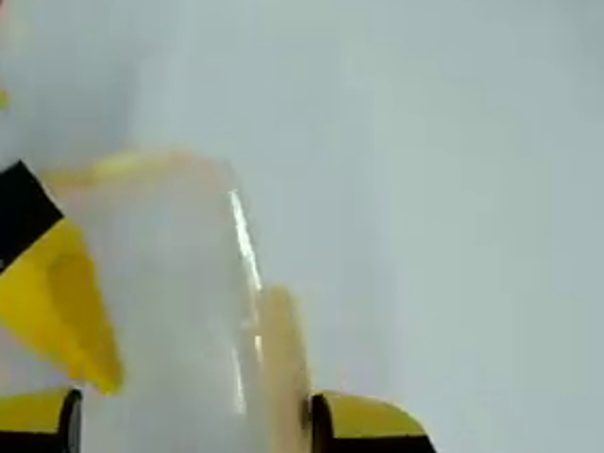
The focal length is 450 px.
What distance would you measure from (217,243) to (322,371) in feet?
0.27

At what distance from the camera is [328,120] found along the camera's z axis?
25.5 centimetres

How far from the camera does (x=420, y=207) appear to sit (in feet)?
0.76

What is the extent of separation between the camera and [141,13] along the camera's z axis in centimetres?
29.8

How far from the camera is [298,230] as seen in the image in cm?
22.5

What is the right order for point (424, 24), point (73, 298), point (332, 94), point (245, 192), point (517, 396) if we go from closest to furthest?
point (73, 298) → point (517, 396) → point (245, 192) → point (332, 94) → point (424, 24)

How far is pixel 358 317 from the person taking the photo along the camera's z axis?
8.15 inches

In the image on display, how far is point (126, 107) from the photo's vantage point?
25.7 cm

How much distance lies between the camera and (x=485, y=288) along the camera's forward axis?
0.21m

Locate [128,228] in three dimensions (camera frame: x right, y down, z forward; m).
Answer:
(-0.090, 0.002, 0.223)

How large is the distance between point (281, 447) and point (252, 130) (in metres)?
0.17

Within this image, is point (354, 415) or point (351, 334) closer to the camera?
point (354, 415)

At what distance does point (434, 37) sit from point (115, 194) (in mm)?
237

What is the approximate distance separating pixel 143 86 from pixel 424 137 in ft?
0.58

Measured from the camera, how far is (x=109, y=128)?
24.9cm

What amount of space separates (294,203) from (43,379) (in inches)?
6.15

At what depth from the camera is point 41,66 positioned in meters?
0.28

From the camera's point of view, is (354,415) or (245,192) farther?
(245,192)

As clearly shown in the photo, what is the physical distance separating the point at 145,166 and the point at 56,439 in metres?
0.18

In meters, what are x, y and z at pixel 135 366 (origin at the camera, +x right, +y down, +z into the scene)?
(-0.075, 0.067, 0.192)

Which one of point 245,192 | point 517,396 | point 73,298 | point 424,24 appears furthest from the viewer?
point 424,24

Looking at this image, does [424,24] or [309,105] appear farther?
[424,24]

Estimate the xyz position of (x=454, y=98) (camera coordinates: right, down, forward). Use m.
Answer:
(0.099, -0.077, 0.265)
